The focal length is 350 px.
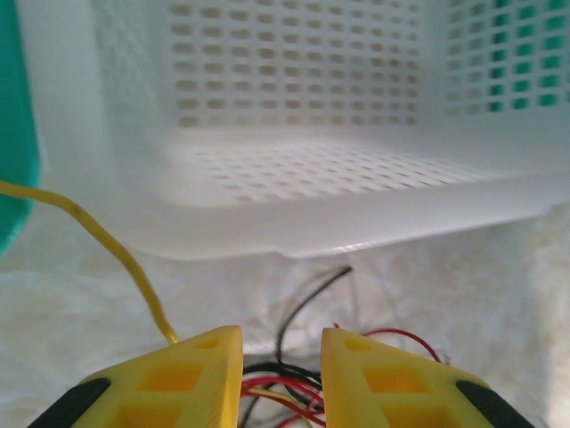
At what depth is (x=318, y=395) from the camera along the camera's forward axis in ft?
0.79

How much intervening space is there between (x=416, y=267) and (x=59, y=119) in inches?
10.43

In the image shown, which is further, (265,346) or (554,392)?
(554,392)

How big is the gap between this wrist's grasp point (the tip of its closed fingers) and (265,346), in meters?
0.15

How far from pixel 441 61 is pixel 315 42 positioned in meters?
0.10

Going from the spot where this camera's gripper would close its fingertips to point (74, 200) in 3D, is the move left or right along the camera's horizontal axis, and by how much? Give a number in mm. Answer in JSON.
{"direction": "left", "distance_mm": 53}

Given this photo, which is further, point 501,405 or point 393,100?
point 393,100

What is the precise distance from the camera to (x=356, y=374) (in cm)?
6.7

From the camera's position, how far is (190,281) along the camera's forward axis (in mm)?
209

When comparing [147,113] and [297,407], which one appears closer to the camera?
[147,113]

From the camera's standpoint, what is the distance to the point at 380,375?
0.07m

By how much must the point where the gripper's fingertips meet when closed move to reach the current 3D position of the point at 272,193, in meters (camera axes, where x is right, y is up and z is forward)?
(-0.003, 0.043, 0.031)

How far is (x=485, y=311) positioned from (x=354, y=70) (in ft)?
0.83

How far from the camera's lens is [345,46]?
22.2 cm

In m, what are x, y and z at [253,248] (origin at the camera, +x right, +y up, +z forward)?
(-0.008, -0.010, 0.110)

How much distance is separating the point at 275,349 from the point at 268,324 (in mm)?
20

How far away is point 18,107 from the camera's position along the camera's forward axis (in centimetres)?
16.2

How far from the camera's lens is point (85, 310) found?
18.9cm

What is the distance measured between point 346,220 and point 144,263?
0.13 meters

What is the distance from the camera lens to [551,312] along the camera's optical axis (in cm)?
37.0

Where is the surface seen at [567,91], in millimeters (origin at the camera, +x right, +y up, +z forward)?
(161, 70, 194)

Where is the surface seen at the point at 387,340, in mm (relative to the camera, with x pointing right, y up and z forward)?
(87, -99, 280)

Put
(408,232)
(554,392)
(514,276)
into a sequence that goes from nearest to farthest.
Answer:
(408,232)
(514,276)
(554,392)

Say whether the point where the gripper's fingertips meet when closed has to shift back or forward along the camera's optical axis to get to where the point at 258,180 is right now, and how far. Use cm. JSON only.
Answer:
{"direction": "forward", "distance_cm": 4.6}

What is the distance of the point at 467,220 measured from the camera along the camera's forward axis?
0.15 meters

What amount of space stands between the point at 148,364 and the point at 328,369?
1.57 inches

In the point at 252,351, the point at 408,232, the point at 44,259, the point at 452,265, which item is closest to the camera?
the point at 408,232
